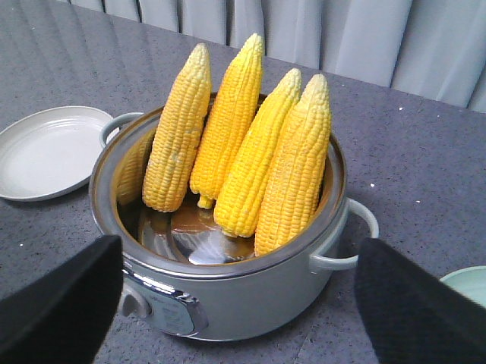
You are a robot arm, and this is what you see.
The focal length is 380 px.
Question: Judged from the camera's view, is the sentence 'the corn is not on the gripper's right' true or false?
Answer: True

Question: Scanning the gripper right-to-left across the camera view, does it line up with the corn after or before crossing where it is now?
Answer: After

